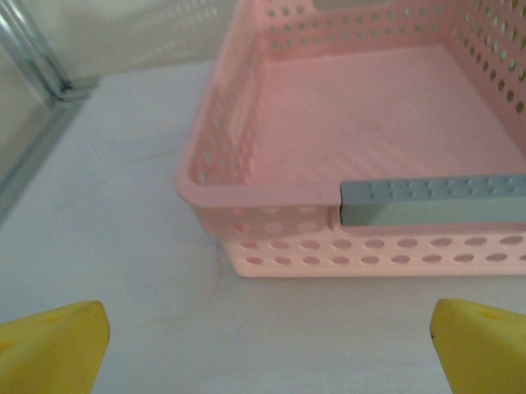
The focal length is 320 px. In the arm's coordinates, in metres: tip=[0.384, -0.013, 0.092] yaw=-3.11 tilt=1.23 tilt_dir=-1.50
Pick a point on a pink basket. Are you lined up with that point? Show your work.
Pink basket: pixel (271, 197)
Where the gripper would land, going straight down: (289, 389)
Gap right in the image ≈ 0.001 m
Gap up in the image ≈ 0.042 m
Image right, in the arm's axes = (cos(yaw), sin(yaw)) = (cos(-3.11), sin(-3.11)) = (-1.000, -0.032)
Image up, in the arm's axes = (-sin(yaw), cos(yaw)) = (0.032, -1.000)
Move = gap right × image right + gap up × image up = 0.001 × (-1.000, -0.032) + 0.042 × (0.032, -1.000) = (0.000, -0.042) m
Goal = tip + move = (0.384, -0.013) + (0.000, -0.042) = (0.384, -0.055) m
Distance to move = √(0.000² + (-0.042)²) = 0.042 m
Lined up (within 0.02 m)? 0.042 ≥ 0.02, so no
